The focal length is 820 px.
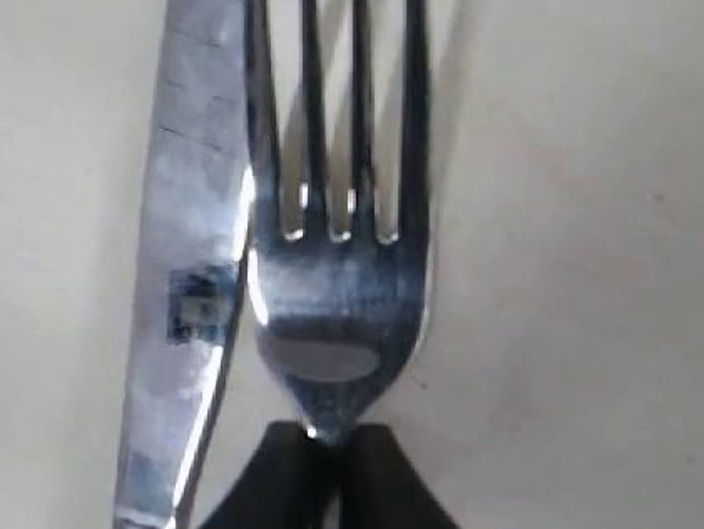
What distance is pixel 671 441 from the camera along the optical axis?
11.9 centimetres

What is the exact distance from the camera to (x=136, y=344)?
0.132 meters

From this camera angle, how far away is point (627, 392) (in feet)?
0.388

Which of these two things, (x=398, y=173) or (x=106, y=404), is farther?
(x=106, y=404)

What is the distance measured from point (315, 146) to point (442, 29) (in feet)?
0.075

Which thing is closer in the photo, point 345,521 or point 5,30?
point 345,521

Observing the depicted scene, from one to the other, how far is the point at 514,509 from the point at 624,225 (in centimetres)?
4.6

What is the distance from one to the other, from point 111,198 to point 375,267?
44mm

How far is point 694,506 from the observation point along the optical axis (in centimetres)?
12.0

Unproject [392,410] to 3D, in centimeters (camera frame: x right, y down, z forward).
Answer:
(0.6, 2.2, 12.6)

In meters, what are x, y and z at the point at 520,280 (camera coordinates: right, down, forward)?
(0.024, 0.002, 0.117)

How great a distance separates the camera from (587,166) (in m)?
0.112

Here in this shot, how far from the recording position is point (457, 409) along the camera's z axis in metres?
0.124

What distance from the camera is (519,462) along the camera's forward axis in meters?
0.124

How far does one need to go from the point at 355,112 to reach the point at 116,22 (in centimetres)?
3.9

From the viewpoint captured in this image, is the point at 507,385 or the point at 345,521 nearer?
the point at 345,521

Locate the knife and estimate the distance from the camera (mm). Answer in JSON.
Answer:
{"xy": [174, 328], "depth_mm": 129}

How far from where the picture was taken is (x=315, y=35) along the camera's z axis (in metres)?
0.112
